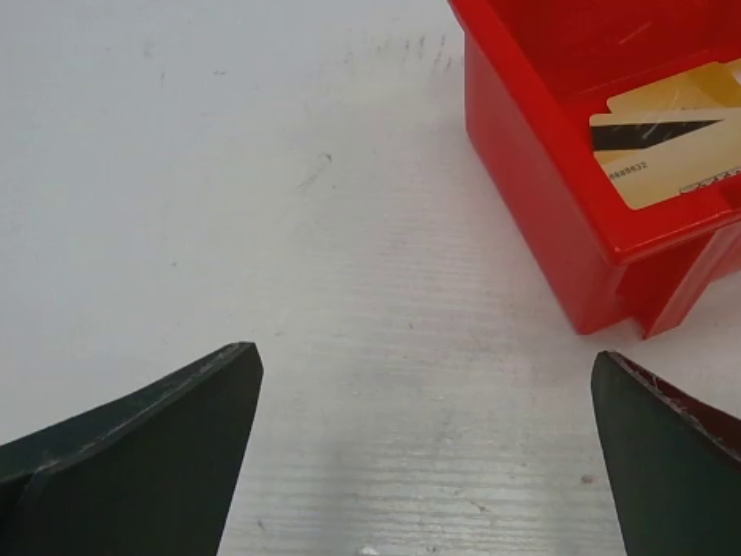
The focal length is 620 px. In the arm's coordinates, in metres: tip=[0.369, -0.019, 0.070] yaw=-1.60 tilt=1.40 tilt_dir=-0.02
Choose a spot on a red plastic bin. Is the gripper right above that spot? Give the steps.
Red plastic bin: pixel (582, 7)
Spot straight below the gripper: (435, 433)
Offset right in the image ~ 0.052 m
Offset up in the image ~ 0.140 m
Image right, in the arm's axes = (cos(yaw), sin(yaw)) = (cos(-1.60), sin(-1.60)) = (-0.029, -1.000)
Image up, in the arm's axes = (-sin(yaw), cos(yaw)) = (1.000, -0.029)
Move = offset right * image right + offset up * image up = 0.052 * (-0.029, -1.000) + 0.140 * (1.000, -0.029) = (0.138, -0.056) m
New position = tip + move = (0.369, -0.019) + (0.138, -0.056) = (0.507, -0.075) m
Distance to move = sqrt(0.138**2 + (-0.056)**2) = 0.149 m
Lined up (within 0.02 m)? 0.149 >= 0.02, so no
